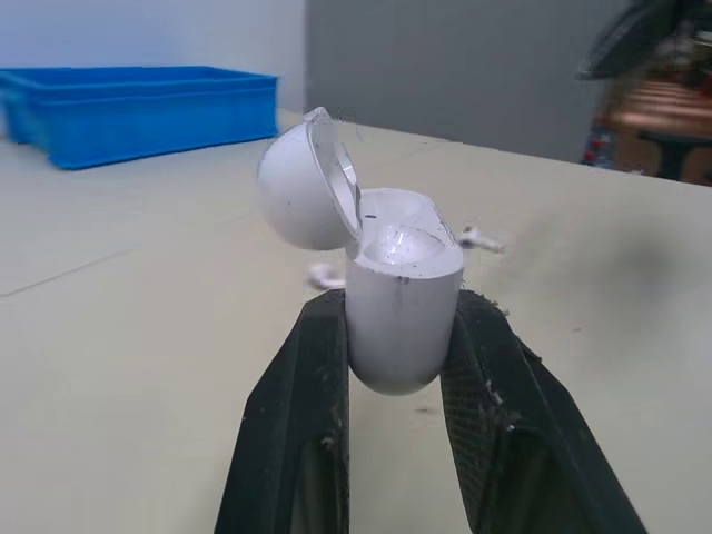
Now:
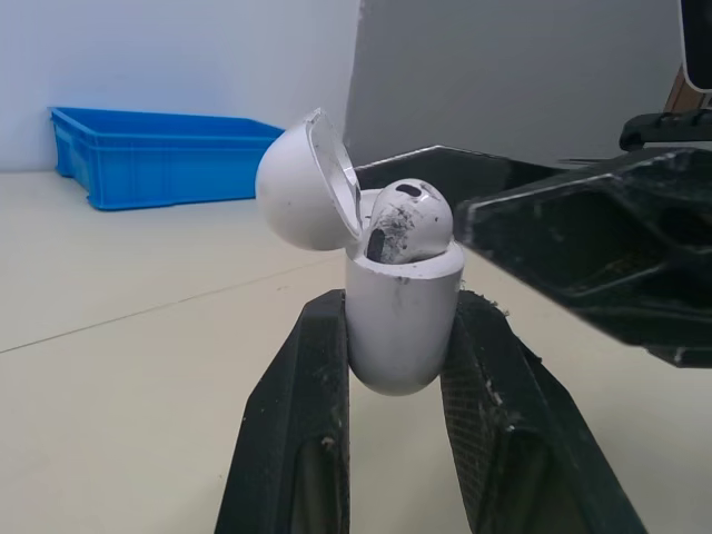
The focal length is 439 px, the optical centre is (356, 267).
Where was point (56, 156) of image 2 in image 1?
[5, 119]
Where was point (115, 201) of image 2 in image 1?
[79, 163]
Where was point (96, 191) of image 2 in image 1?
[56, 151]
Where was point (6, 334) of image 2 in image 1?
out of view
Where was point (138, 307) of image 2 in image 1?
[120, 270]
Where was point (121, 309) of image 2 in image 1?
[102, 274]
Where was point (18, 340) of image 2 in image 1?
out of view
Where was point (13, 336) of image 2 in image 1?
out of view
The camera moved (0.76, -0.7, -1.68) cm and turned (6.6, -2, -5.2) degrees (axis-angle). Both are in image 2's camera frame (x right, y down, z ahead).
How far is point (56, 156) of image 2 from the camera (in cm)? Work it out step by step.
In image 1: (5, 119)
Lens distortion: small
Corrected for the turn = (5, 119) rotated by (-6.6, 2, 5.2) degrees = (52, 148)
Parallax in y = 148 - 156 = -8 px, too small to triangulate
Depth ≈ 58.0 cm
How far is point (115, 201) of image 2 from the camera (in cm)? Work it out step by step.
In image 1: (79, 163)
Lens distortion: small
Corrected for the turn = (79, 163) rotated by (-6.6, 2, 5.2) degrees = (114, 194)
Parallax in y = 194 - 201 = -7 px, too small to triangulate
Depth ≈ 47.9 cm
